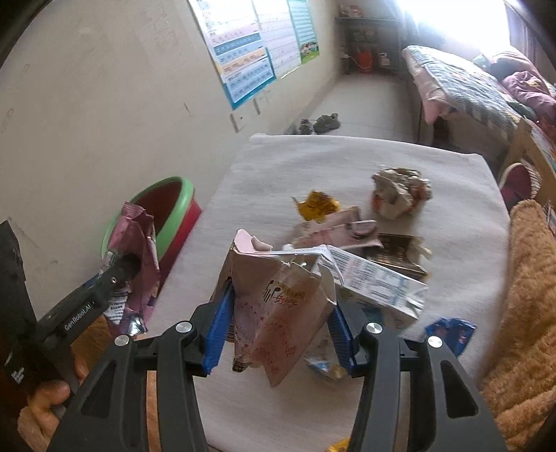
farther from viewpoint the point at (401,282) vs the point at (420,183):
The point at (420,183)
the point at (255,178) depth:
373 millimeters
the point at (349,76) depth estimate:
1824 millimeters
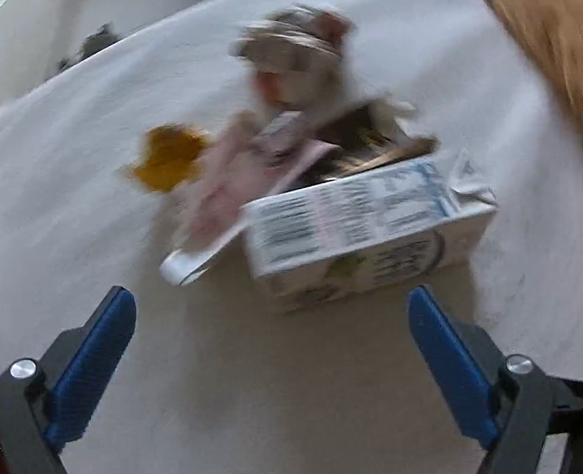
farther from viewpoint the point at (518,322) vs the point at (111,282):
The point at (111,282)
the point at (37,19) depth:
899 millimeters
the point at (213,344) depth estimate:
186 millimeters
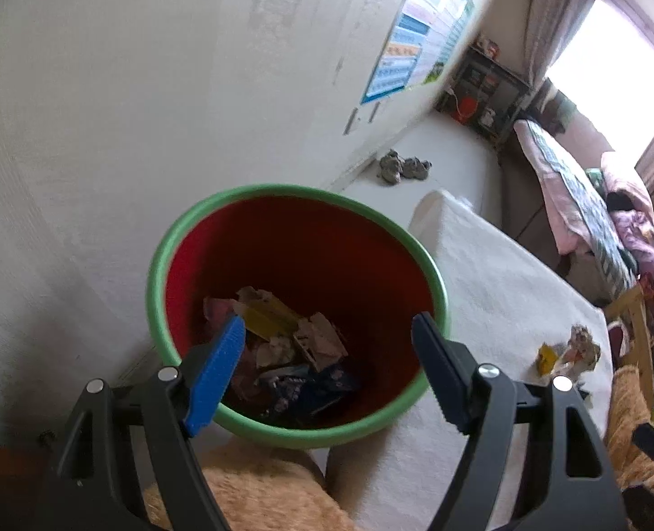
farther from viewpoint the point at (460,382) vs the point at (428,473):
The point at (428,473)
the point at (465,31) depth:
1112 millimeters
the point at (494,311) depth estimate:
296 millimeters
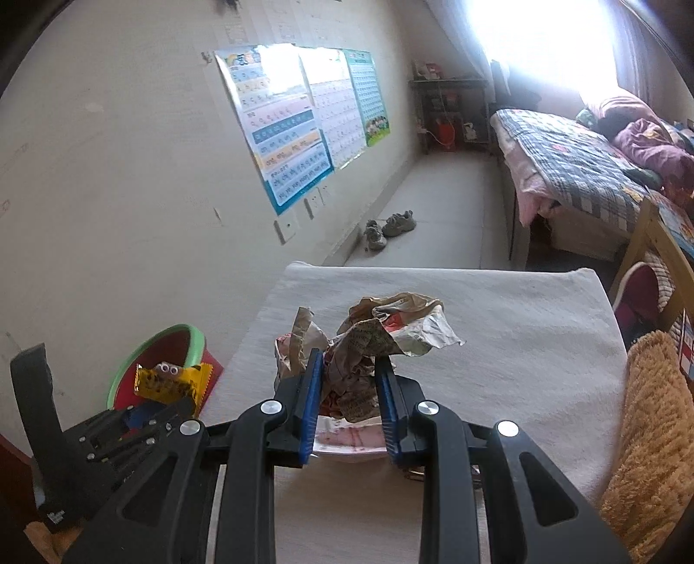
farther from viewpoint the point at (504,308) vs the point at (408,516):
The point at (504,308)
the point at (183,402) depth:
173 millimeters
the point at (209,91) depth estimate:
476 millimeters
